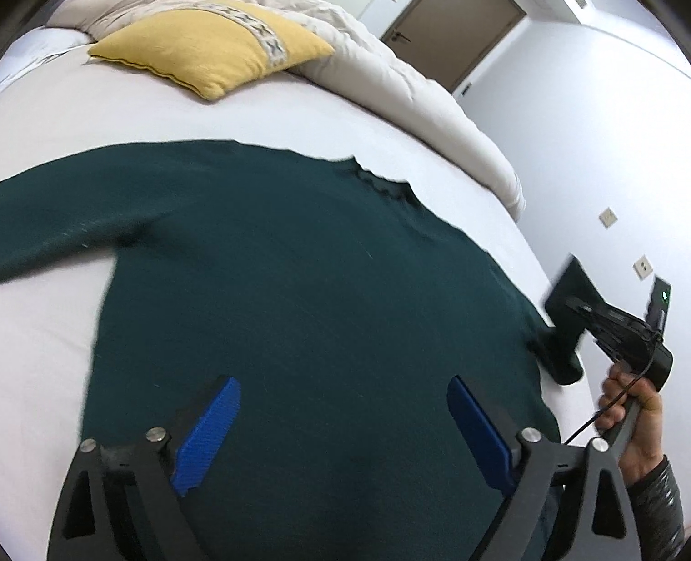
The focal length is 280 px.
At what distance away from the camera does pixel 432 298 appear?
26.0 cm

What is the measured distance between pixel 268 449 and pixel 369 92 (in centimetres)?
72.7

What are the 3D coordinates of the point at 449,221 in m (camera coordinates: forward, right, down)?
(0.427, 0.171, -0.099)

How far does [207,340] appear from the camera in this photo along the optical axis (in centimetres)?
13.5

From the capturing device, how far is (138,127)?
20.1 cm

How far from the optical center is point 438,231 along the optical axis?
358mm

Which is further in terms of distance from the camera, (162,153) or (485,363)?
(485,363)

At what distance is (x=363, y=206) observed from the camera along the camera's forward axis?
11.54 inches

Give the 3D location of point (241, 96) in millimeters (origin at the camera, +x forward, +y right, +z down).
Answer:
(348, -165, -299)

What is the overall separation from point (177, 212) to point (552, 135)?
6.446 ft

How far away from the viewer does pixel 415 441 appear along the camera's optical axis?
6.23 inches

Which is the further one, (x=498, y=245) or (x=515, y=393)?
(x=498, y=245)

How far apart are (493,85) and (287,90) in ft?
7.38

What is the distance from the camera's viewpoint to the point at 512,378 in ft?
0.83

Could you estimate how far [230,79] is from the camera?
303mm

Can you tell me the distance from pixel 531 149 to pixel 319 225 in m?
1.88

